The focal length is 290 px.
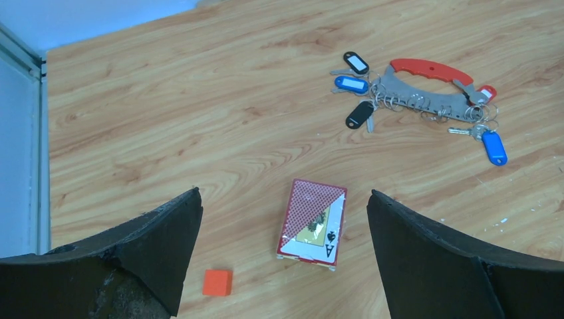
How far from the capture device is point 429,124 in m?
0.388

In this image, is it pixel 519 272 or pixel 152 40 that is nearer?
pixel 519 272

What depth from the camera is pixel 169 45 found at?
46.8 centimetres

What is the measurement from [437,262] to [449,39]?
47.3 cm

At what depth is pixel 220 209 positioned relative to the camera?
35.6cm

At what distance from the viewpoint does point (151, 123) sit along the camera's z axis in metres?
0.410

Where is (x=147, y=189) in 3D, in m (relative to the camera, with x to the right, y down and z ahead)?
(-0.180, 0.035, 0.371)

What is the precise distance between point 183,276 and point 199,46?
1.390 ft

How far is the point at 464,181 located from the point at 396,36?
9.80 inches

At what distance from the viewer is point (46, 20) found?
45.1cm

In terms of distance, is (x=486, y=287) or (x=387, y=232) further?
(x=387, y=232)

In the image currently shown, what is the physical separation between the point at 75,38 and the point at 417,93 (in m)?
0.565

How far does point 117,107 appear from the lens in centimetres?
42.4

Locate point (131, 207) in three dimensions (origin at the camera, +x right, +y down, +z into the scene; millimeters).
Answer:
(-198, 57, 363)

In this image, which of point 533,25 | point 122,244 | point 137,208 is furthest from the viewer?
point 533,25

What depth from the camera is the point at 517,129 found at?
378 millimetres

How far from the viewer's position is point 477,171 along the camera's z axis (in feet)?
1.175
